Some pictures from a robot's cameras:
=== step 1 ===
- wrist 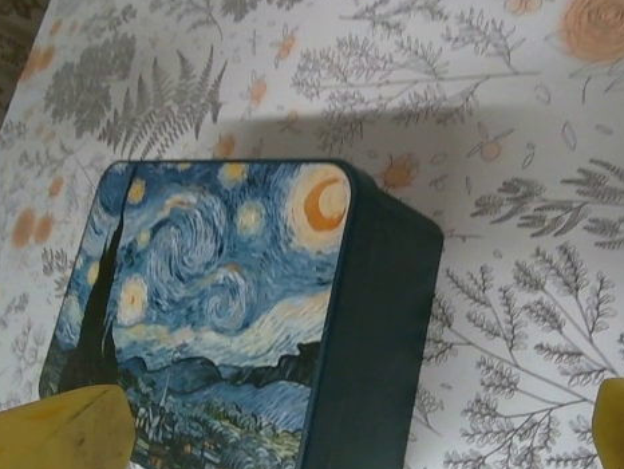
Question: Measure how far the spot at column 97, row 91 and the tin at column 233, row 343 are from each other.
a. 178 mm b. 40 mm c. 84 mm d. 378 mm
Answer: d.

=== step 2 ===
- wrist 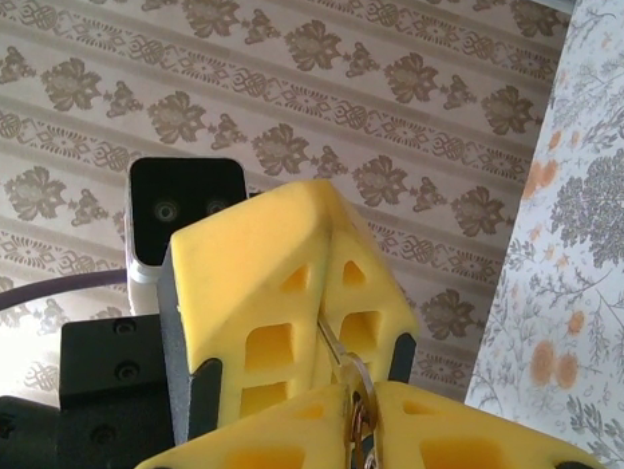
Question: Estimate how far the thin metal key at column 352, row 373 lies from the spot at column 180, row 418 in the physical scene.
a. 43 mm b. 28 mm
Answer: a.

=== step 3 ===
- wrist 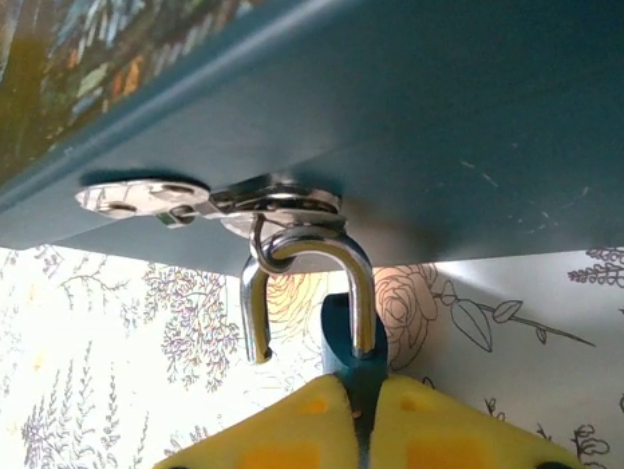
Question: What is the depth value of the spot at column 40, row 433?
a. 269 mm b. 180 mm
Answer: a.

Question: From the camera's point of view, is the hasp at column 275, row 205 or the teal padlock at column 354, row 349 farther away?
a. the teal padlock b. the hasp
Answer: a.

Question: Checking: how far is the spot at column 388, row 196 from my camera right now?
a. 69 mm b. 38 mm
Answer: a.

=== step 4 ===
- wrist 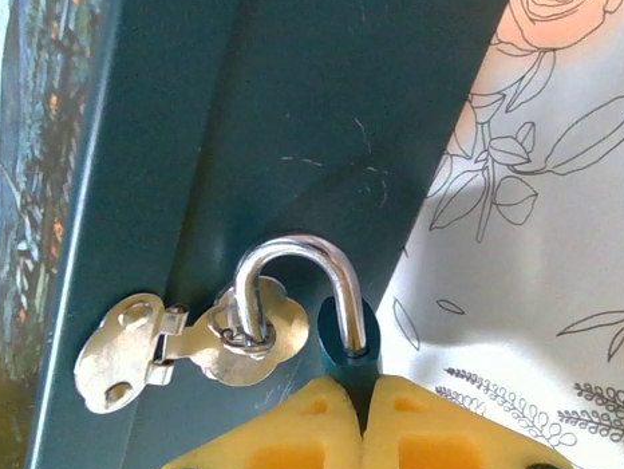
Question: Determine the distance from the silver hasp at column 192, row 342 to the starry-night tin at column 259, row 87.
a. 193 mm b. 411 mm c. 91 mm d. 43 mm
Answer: d.

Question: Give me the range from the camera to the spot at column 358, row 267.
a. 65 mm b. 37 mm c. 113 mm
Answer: c.

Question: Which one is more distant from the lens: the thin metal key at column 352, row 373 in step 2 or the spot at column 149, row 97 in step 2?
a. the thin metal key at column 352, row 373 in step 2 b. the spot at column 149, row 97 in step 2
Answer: b.

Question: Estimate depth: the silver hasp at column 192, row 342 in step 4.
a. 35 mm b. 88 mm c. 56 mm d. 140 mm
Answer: b.

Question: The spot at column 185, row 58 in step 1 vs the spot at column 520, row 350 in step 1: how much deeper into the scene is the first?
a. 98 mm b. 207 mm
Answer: b.

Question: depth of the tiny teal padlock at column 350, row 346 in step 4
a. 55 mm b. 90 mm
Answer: b.

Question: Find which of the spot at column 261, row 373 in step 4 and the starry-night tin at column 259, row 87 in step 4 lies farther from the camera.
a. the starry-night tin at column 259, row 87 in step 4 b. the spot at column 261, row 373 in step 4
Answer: b.

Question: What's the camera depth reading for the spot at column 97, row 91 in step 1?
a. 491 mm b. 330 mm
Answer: a.

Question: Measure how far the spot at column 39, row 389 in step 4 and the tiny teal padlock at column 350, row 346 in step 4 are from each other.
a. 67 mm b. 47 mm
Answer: b.

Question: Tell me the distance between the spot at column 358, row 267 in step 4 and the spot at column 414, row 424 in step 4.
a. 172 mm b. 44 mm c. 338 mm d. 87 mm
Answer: b.

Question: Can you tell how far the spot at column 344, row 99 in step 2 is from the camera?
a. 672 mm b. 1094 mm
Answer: a.

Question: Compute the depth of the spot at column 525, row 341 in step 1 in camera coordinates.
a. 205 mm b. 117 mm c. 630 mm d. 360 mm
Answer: a.

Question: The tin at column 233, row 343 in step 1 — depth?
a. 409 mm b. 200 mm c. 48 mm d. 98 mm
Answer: b.

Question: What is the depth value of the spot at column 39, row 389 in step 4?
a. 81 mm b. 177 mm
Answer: a.

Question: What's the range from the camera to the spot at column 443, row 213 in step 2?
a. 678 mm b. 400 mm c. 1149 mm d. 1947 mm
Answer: a.

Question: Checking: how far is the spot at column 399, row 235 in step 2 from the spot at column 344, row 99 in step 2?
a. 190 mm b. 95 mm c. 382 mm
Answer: a.

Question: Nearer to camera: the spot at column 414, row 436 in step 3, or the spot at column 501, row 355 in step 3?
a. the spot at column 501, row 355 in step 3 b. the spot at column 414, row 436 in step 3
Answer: b.

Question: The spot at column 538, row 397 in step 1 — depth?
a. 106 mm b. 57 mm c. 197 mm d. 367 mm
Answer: c.

